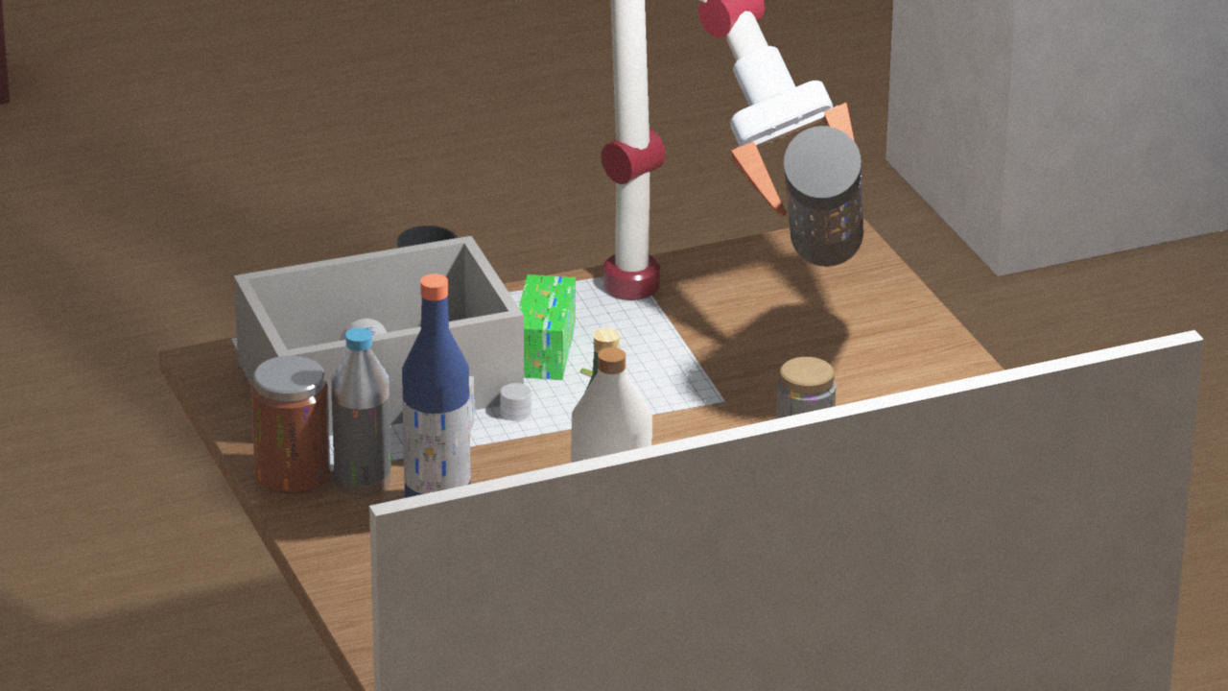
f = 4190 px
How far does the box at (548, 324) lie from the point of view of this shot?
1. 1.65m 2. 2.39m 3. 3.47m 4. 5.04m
4
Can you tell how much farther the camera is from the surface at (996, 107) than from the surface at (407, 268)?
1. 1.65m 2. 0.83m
1
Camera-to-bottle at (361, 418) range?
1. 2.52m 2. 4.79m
2
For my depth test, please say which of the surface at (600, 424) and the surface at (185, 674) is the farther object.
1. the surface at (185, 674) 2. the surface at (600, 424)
1
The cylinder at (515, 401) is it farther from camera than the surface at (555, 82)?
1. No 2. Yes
1
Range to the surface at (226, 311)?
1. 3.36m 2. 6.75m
2
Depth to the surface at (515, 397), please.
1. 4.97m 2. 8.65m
1
